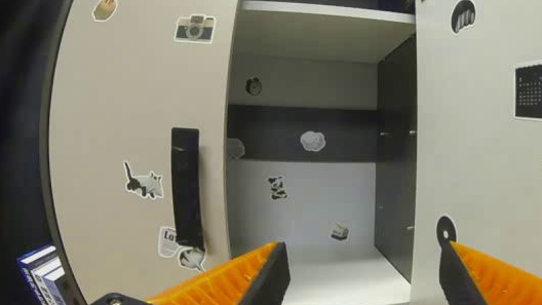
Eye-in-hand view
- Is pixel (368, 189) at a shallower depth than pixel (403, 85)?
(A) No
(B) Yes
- A
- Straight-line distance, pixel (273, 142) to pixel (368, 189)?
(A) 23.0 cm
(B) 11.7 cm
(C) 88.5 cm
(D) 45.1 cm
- A
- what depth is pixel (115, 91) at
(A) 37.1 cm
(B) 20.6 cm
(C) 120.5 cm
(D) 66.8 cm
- A
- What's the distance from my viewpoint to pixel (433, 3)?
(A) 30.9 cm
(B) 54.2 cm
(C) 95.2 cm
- A
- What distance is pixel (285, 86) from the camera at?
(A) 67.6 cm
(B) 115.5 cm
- A
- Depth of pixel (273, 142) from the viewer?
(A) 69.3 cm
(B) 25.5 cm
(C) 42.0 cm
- A
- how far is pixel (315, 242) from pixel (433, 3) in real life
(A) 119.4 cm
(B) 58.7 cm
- B
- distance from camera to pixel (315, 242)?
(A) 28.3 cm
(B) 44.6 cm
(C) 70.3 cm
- C
